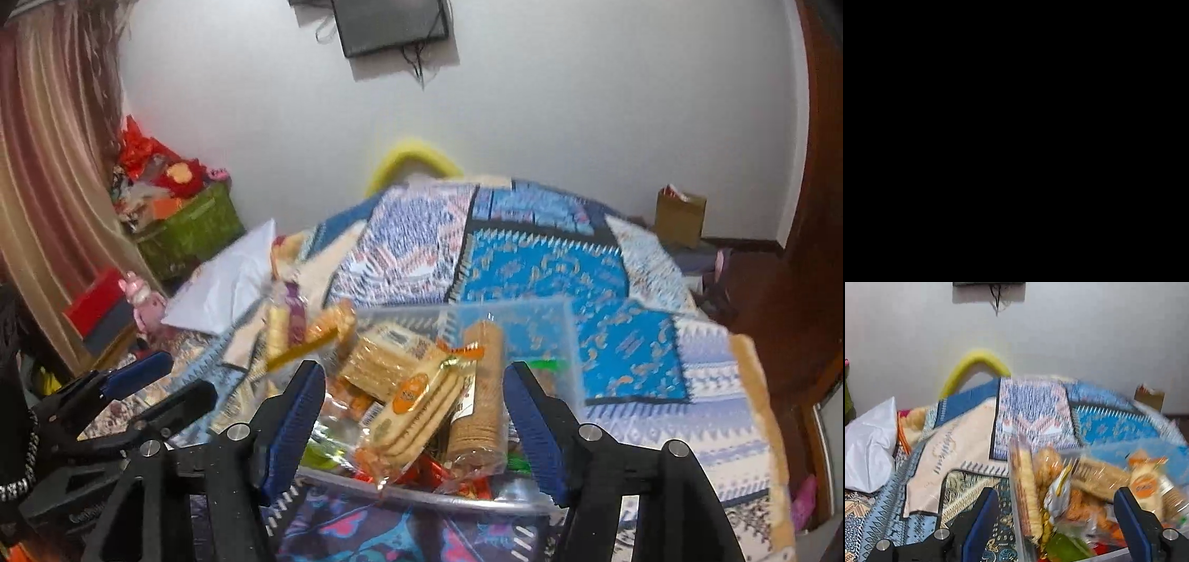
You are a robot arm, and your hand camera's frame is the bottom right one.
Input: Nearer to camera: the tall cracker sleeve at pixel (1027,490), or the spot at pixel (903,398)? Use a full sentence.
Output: In the depth comparison of the tall cracker sleeve at pixel (1027,490) and the spot at pixel (903,398), the closer one is the tall cracker sleeve at pixel (1027,490).
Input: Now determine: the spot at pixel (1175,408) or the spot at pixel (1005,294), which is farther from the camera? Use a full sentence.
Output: Of the spot at pixel (1175,408) and the spot at pixel (1005,294), the one farther from the camera is the spot at pixel (1175,408).
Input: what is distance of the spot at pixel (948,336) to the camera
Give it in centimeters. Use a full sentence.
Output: The distance from the camera to the spot at pixel (948,336) comes out to 117.7 cm.
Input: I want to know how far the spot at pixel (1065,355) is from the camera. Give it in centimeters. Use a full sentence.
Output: From the look of it, the spot at pixel (1065,355) is 129.5 cm from the camera.
